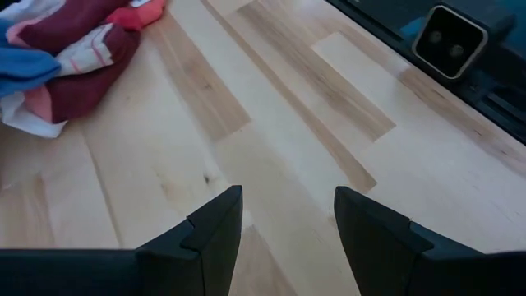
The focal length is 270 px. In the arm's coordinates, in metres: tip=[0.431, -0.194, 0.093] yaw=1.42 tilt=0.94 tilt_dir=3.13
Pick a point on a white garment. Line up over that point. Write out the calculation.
White garment: at (19, 118)
Going straight down, the gripper lands at: (304, 243)
Offset right in the picture ≈ -0.231 m
Offset up in the picture ≈ 0.101 m
Picture right, in the arm's axes = (cos(yaw), sin(yaw)) = (cos(1.42), sin(1.42)) = (0.150, 0.989)
Picture up, in the arm's axes = (-sin(yaw), cos(yaw)) = (-0.989, 0.150)
Move = offset right · picture right + offset up · picture up = -0.231 · (0.150, 0.989) + 0.101 · (-0.989, 0.150) = (-0.135, -0.213) m
New position = tip + move = (0.431, -0.194) + (-0.135, -0.213) = (0.296, -0.407) m
Distance to move = √((-0.135)² + (-0.213)²) = 0.252 m
Lined up to begin with (within 0.02 m)? 0.252 ≥ 0.02, so no
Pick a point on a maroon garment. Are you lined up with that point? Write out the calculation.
Maroon garment: at (77, 90)
Going straight down, the gripper lands at: (304, 243)
Offset right in the picture ≈ -0.190 m
Offset up in the picture ≈ 0.131 m
Picture right, in the arm's axes = (cos(yaw), sin(yaw)) = (cos(1.42), sin(1.42)) = (0.150, 0.989)
Picture up, in the arm's axes = (-sin(yaw), cos(yaw)) = (-0.989, 0.150)
Move = offset right · picture right + offset up · picture up = -0.190 · (0.150, 0.989) + 0.131 · (-0.989, 0.150) = (-0.158, -0.168) m
New position = tip + move = (0.431, -0.194) + (-0.158, -0.168) = (0.273, -0.362) m
Distance to move = √((-0.158)² + (-0.168)²) = 0.231 m
Lined up (within 0.02 m)? 0.231 ≥ 0.02, so no
